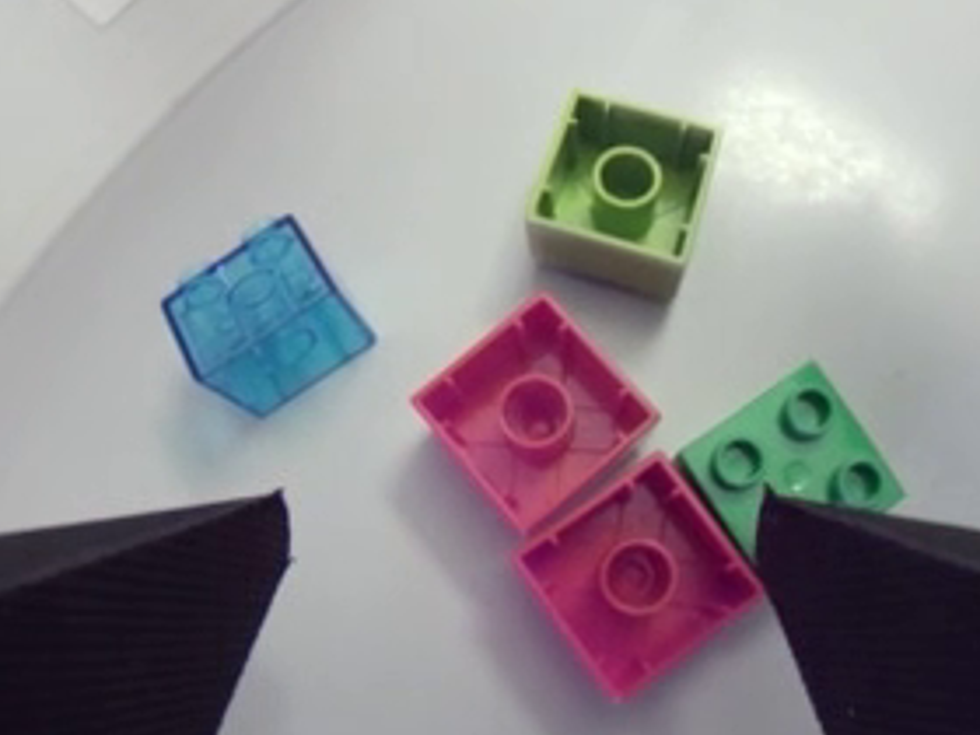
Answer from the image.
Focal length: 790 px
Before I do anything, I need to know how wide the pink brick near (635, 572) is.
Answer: 1.3 in
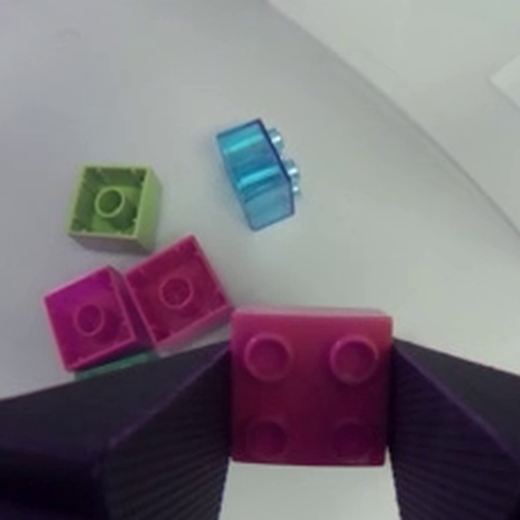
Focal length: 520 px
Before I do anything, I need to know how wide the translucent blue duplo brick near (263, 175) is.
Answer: 0.9 in
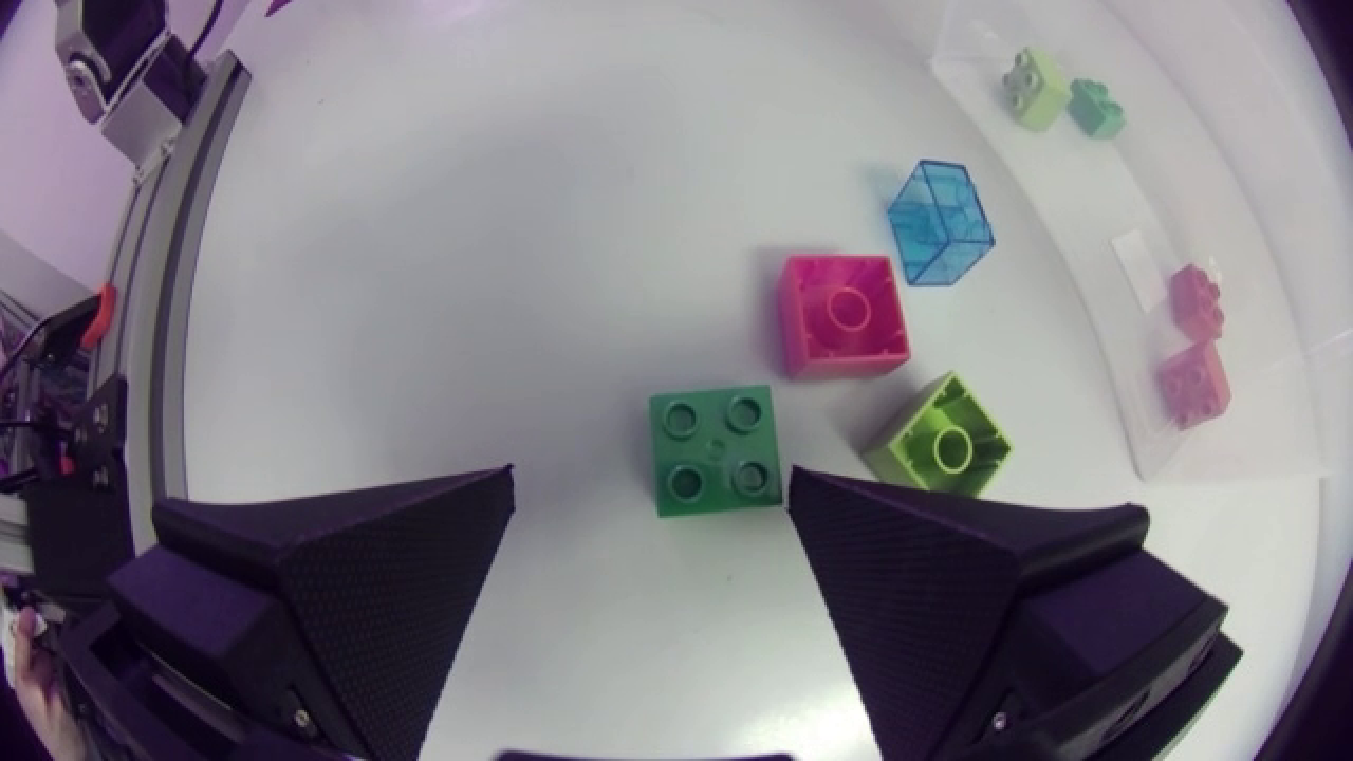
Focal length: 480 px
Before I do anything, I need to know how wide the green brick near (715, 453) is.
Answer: 1.2 in
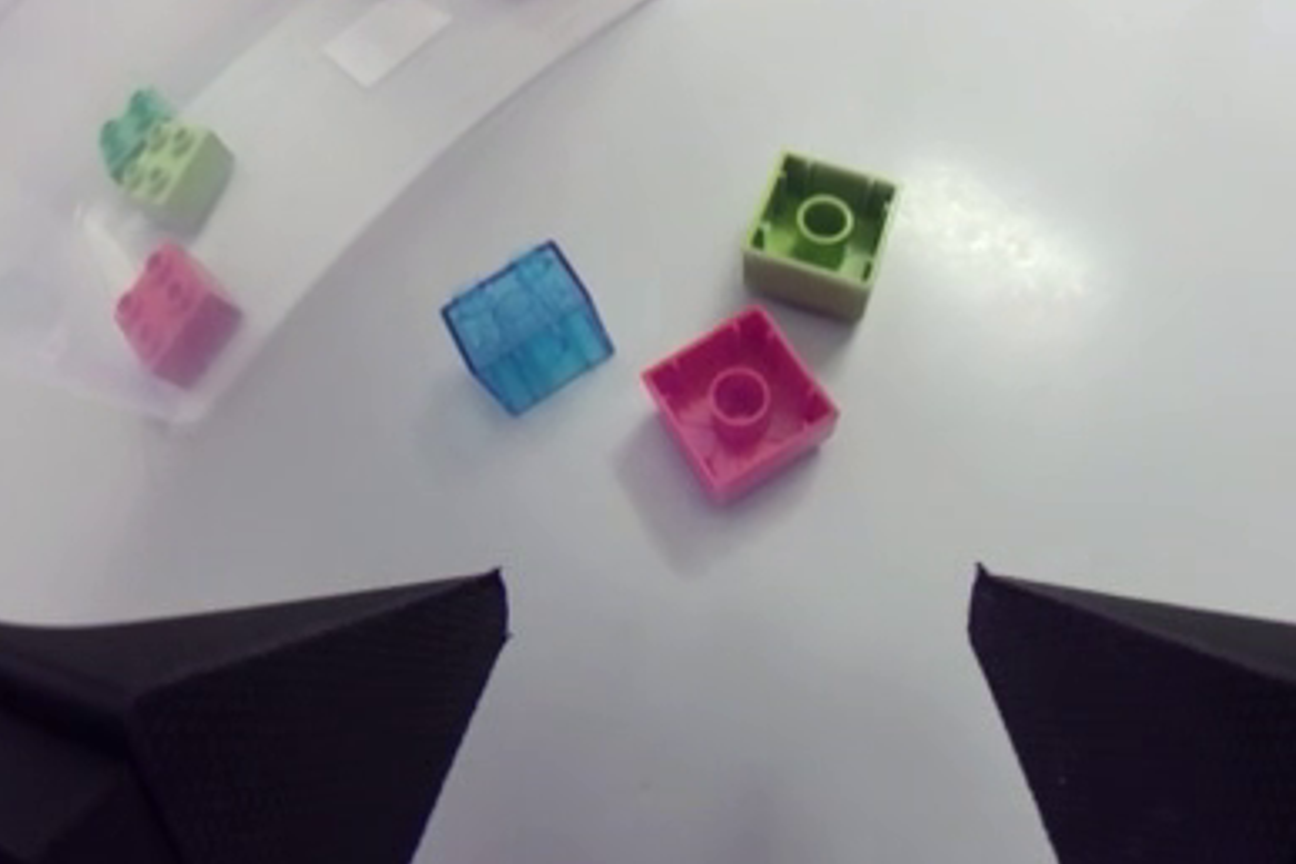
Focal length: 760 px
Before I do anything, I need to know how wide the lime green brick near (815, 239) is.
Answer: 1.2 in
